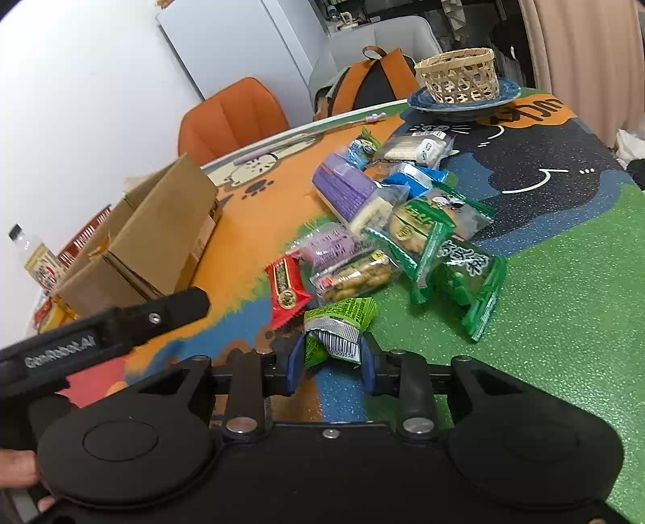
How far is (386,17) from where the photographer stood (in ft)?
7.130

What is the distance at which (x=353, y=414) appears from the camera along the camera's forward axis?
143 mm

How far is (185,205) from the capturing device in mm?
305

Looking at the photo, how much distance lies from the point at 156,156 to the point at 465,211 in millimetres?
1149

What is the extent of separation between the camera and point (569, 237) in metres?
0.155

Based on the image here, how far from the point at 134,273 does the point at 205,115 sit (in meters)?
1.088

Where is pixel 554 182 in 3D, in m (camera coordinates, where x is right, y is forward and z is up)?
(0.187, 0.193, 0.070)

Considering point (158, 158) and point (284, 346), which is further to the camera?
point (158, 158)

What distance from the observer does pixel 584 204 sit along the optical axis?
0.165 m

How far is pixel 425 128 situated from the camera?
0.343 metres

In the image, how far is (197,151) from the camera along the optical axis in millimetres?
1065

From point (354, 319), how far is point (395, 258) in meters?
0.063

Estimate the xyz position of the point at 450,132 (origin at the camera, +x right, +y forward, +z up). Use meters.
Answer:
(0.142, 0.311, 0.157)

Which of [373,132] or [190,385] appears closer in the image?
[190,385]

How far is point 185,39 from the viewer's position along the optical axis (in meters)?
0.894

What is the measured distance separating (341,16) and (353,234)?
7.337 ft

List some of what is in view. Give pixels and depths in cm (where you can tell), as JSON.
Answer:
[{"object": "purple box", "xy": [348, 193], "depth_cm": 24.0}, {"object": "wicker basket", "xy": [459, 74], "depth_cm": 27.4}, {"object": "bottle", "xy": [39, 262]}, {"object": "red packet", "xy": [286, 290], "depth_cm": 20.4}]

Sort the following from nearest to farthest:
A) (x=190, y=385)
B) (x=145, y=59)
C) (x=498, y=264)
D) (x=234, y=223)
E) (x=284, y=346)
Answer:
(x=190, y=385)
(x=284, y=346)
(x=498, y=264)
(x=234, y=223)
(x=145, y=59)
